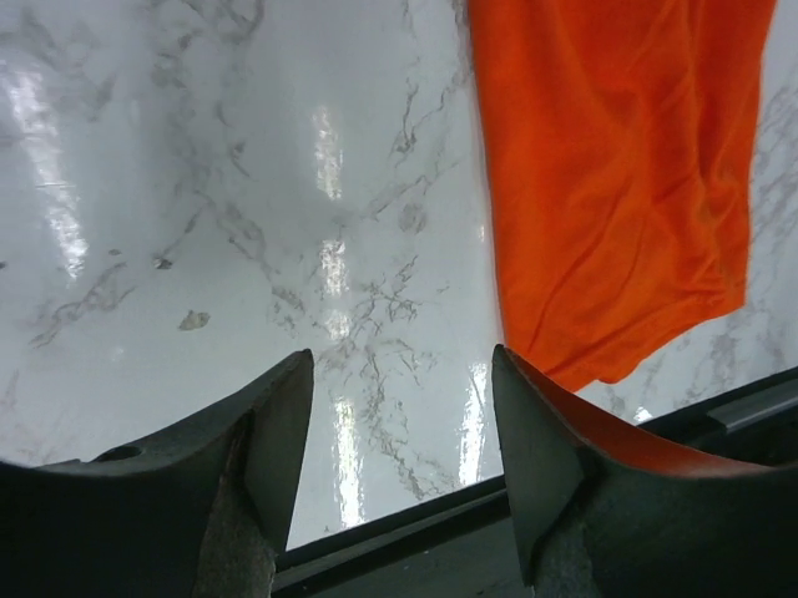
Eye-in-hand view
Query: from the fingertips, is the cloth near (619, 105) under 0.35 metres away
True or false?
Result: true
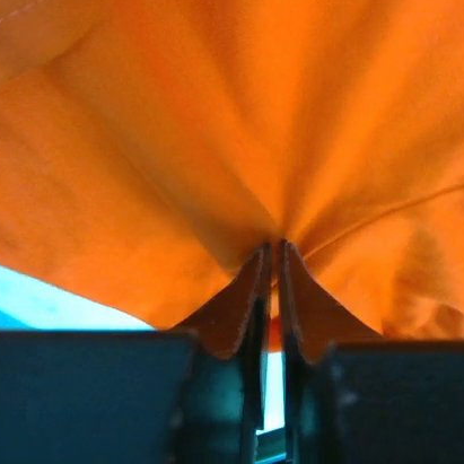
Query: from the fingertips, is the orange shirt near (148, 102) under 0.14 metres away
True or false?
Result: true
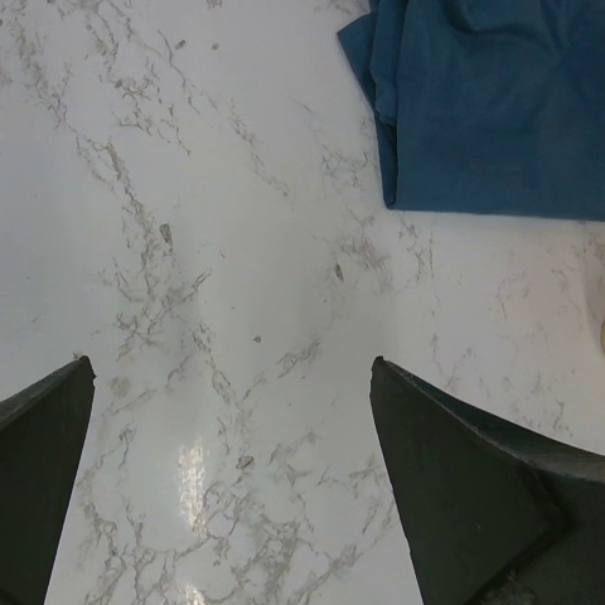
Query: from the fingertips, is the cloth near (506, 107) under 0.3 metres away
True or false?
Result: false
